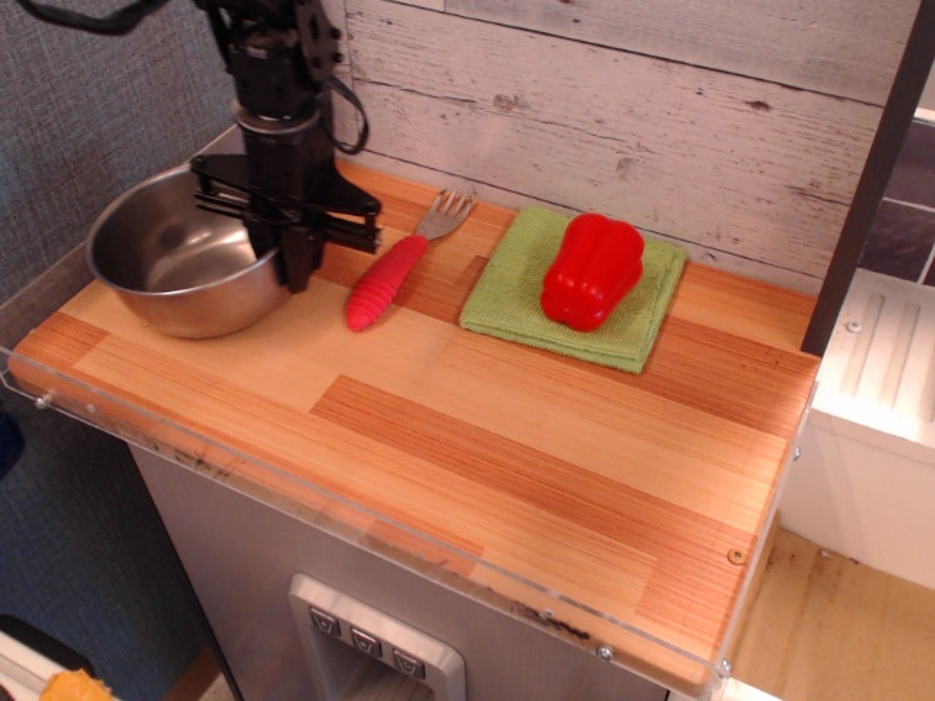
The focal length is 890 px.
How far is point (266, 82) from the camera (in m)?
0.395
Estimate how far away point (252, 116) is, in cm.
41.0
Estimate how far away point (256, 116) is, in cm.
41.0
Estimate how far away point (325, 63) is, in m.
0.406
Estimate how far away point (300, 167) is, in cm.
42.9
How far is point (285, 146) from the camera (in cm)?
41.8
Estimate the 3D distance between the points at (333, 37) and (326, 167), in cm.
7.2
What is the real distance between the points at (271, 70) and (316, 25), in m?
0.028
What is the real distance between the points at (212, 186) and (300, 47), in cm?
11.1
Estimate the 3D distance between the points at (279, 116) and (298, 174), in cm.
3.3
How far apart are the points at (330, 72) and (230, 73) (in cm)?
4.6
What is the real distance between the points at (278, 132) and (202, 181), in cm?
7.9
